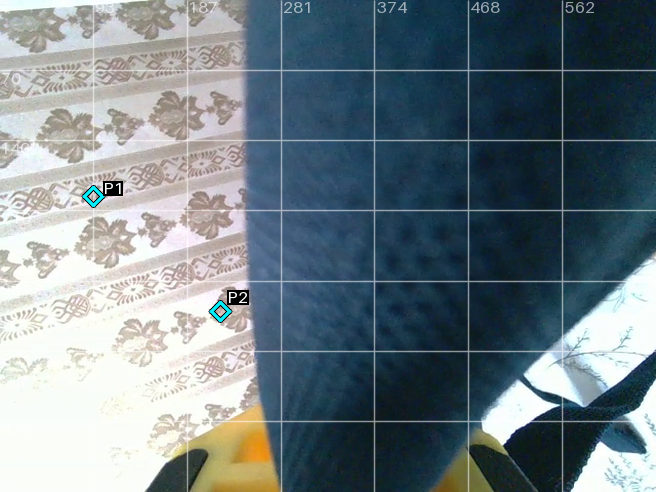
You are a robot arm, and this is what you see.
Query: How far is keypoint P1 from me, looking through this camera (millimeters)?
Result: 514 millimetres
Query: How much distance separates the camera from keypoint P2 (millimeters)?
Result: 573 millimetres
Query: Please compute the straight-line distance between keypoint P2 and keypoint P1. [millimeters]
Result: 223 millimetres
